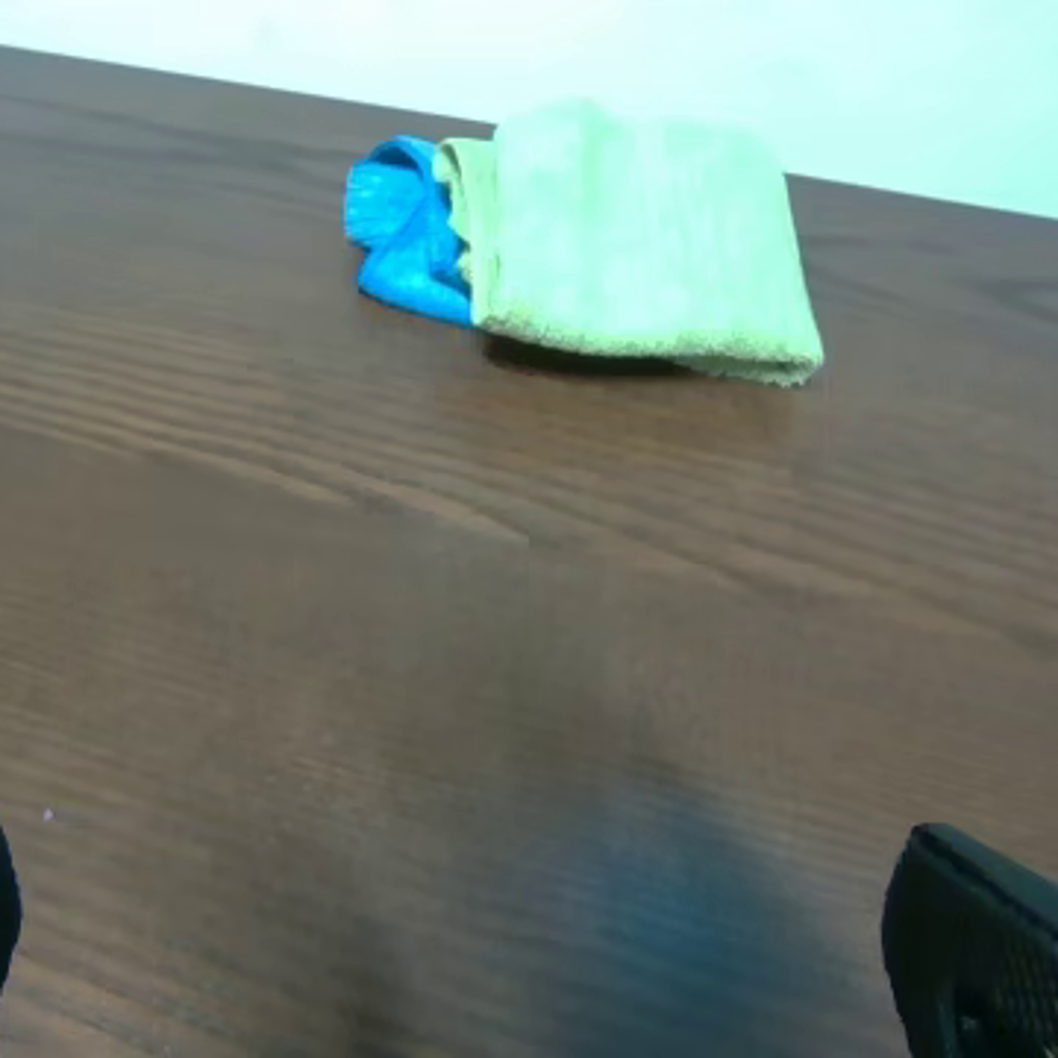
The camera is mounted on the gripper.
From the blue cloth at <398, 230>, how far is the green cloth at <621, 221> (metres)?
0.101 m

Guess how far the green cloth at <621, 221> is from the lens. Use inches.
15.0 in

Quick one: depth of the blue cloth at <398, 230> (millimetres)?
424 mm

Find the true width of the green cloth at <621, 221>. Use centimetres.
14.3 cm

